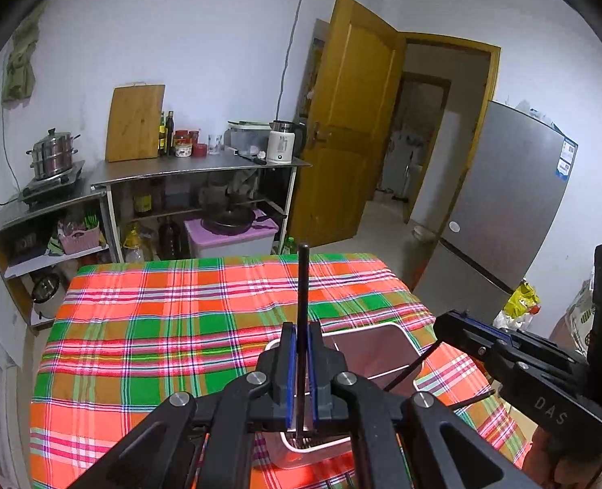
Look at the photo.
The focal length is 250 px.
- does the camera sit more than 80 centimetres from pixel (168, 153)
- Yes.
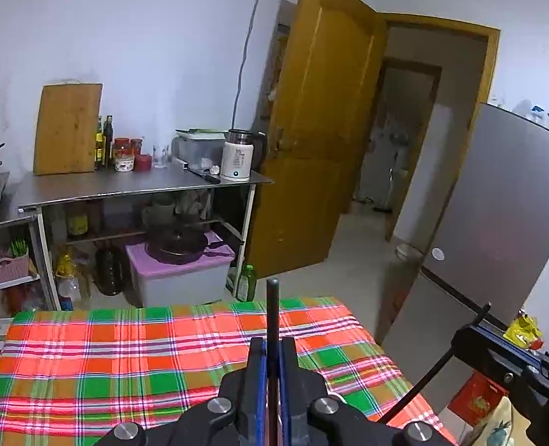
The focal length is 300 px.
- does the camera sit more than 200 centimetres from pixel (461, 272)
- No.
